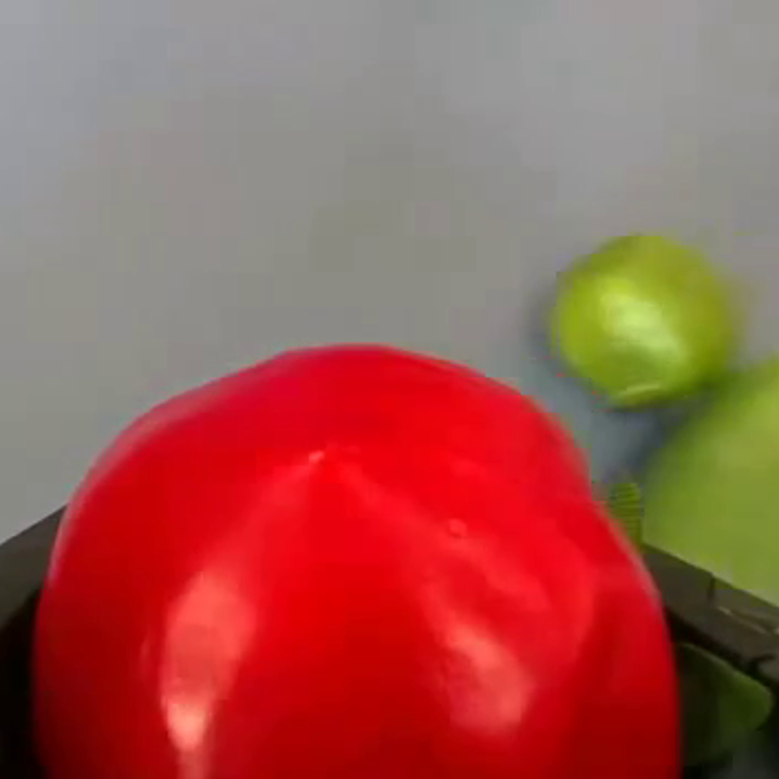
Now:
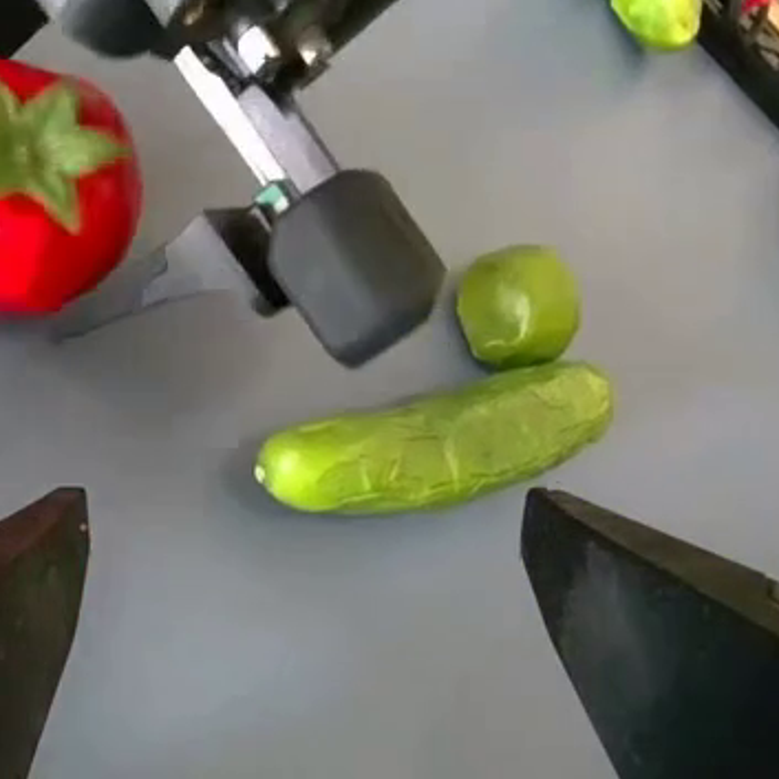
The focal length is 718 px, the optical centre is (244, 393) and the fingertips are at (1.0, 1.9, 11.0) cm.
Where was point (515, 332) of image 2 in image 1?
[668, 370]
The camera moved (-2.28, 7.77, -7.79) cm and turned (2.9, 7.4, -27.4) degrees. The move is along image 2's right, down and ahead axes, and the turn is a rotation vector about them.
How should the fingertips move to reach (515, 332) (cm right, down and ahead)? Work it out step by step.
Same point in image 1: (668, 370)
Lens distortion: small
With the camera's turn undone = (668, 370) rotated by (-2.9, -7.4, 27.4) degrees = (514, 571)
Shift in y = 571 - 332 = 239 px
Pixels from centre = 571 - 393 = 178 px
Depth = (focal length * move down - pixels from centre * move ahead) / shift = (718 * 7.77 - 178 * (-7.79)) / 239 = (5578.86 - (-1386.62)) / 239 = 6965.48 / 239 = 29.1 cm
Right of the camera = (x - centre x) * depth / focal length = (515 - 244) * 29.1 / 718 = 11.0 cm
Down from the camera = (y - centre y) * depth / focal length = (332 - 393) * 29.1 / 718 = -2.5 cm
Offset = (right, down, depth) - fingertips = (11.0, -2.5, 29.1) - (1.0, 1.9, 11.0) = (10.0, -4.4, 18.1) cm
Between the fingers? no
